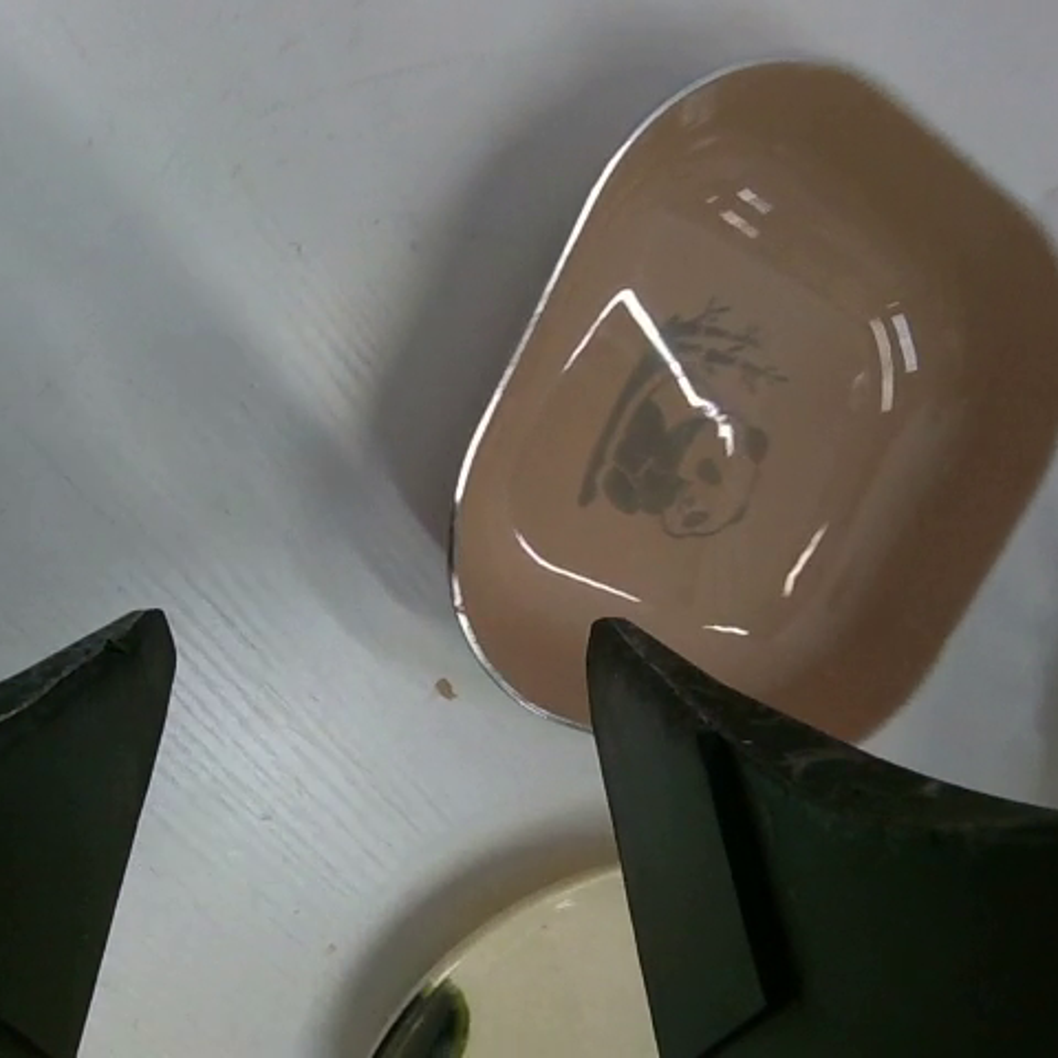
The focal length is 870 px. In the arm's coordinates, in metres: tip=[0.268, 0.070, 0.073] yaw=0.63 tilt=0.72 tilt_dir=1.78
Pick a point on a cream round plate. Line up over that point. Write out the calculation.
Cream round plate: pixel (534, 992)
Where the gripper would land: (305, 558)
Error right in the image ≈ 0.066 m
Error up in the image ≈ -0.140 m
Image right, in the arm's axes = (cos(yaw), sin(yaw)) = (cos(0.63), sin(0.63)) = (0.808, 0.589)
Image up, in the arm's axes = (-sin(yaw), cos(yaw)) = (-0.589, 0.808)
Move = error right * image right + error up * image up = 0.066 * (0.808, 0.589) + (-0.140) * (-0.589, 0.808) = (0.136, -0.074) m
Goal = tip + move = (0.268, 0.070) + (0.136, -0.074) = (0.404, -0.004) m
Distance to move = sqrt(0.136^2 + (-0.074)^2) = 0.155 m
Lined up before moving (within 0.02 m)? 0.155 >= 0.02, so no
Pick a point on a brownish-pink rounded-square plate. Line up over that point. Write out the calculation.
Brownish-pink rounded-square plate: pixel (765, 419)
Where the gripper would land: (305, 558)
Error right in the image ≈ 0.121 m
Error up in the image ≈ 0.028 m
Image right, in the arm's axes = (cos(yaw), sin(yaw)) = (cos(0.63), sin(0.63)) = (0.808, 0.589)
Image up, in the arm's axes = (-sin(yaw), cos(yaw)) = (-0.589, 0.808)
Move = error right * image right + error up * image up = 0.121 * (0.808, 0.589) + 0.028 * (-0.589, 0.808) = (0.081, 0.094) m
Goal = tip + move = (0.268, 0.070) + (0.081, 0.094) = (0.349, 0.164) m
Distance to move = sqrt(0.081^2 + 0.094^2) = 0.124 m
Lined up before moving (within 0.02 m)? 0.124 >= 0.02, so no
